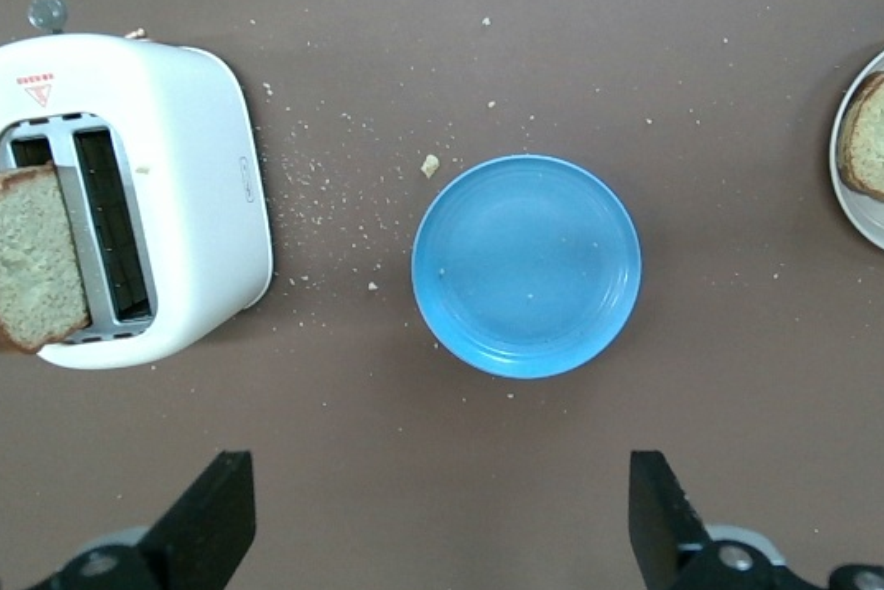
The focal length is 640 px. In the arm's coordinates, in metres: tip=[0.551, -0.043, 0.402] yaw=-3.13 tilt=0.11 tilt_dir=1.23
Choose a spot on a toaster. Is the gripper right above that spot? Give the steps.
Toaster: at (167, 185)
Where the gripper would land: (490, 207)
Error right in the picture ≈ -0.205 m
Error up in the picture ≈ 0.041 m
Picture right, in the arm's axes = (cos(yaw), sin(yaw)) = (cos(-3.13), sin(-3.13)) = (-1.000, -0.012)
Picture up, in the arm's axes = (-sin(yaw), cos(yaw)) = (0.012, -1.000)
Move = error right × picture right + error up × picture up = -0.205 × (-1.000, -0.012) + 0.041 × (0.012, -1.000) = (0.205, -0.039) m
Target = tip + move = (0.551, -0.043) + (0.205, -0.039) = (0.756, -0.082) m
Distance to move = √(0.205² + (-0.039)²) = 0.209 m
Lined up (within 0.02 m)? 0.209 ≥ 0.02, so no
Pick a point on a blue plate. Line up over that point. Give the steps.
Blue plate: at (525, 266)
Where the gripper would land: (490, 207)
Error right in the picture ≈ 0.030 m
Error up in the picture ≈ -0.054 m
Picture right, in the arm's axes = (cos(yaw), sin(yaw)) = (cos(-3.13), sin(-3.13)) = (-1.000, -0.012)
Picture up, in the arm's axes = (-sin(yaw), cos(yaw)) = (0.012, -1.000)
Move = error right × picture right + error up × picture up = 0.030 × (-1.000, -0.012) + (-0.054) × (0.012, -1.000) = (-0.031, 0.054) m
Target = tip + move = (0.551, -0.043) + (-0.031, 0.054) = (0.520, 0.011) m
Distance to move = √((-0.031)² + 0.054²) = 0.062 m
Lined up before moving (within 0.02 m)? 0.062 ≥ 0.02, so no
